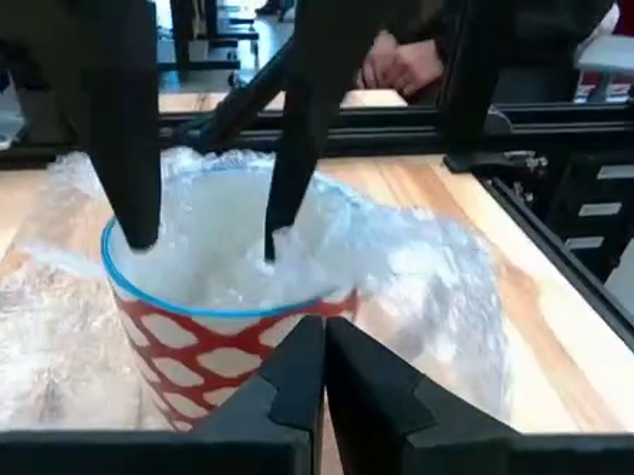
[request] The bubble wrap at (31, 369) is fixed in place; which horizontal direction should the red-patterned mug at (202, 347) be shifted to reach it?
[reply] Left.
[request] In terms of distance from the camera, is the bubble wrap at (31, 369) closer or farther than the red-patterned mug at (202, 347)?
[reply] Farther.
